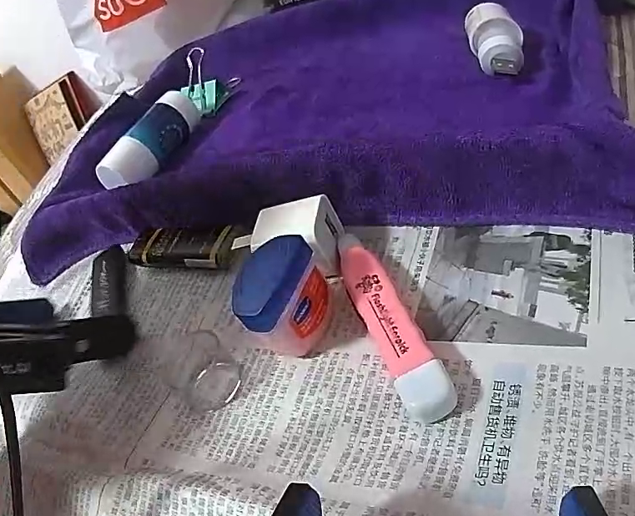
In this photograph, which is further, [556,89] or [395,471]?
[556,89]

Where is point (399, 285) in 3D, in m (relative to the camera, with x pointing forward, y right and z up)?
(0.190, 0.030, -0.010)

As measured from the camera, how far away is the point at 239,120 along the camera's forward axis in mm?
336

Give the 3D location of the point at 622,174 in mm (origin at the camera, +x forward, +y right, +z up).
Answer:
(149, 99, 32)

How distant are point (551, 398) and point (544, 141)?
0.085 m

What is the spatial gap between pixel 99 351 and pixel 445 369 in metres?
0.157

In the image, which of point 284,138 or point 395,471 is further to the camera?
point 284,138

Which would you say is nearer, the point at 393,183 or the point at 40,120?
the point at 393,183

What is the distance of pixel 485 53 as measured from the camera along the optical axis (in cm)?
24.3

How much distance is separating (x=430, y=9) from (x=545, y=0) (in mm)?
80

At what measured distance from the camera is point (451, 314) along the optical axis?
17.1cm

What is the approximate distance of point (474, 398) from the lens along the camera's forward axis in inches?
5.71

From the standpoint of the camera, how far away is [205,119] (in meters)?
0.364

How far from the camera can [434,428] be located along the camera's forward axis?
14.4 centimetres

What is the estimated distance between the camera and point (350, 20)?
357 millimetres

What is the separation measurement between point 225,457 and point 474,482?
0.285 feet

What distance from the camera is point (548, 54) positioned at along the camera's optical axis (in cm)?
25.3

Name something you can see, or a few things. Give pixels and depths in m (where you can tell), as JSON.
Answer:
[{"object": "clear glass ring", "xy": [214, 377]}, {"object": "pink highlighter", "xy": [398, 331], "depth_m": 0.161}, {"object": "blue-lidded pink jar", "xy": [281, 298], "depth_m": 0.168}, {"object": "newspaper", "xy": [598, 381], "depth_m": 0.130}, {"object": "white charger", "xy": [298, 223], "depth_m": 0.197}]
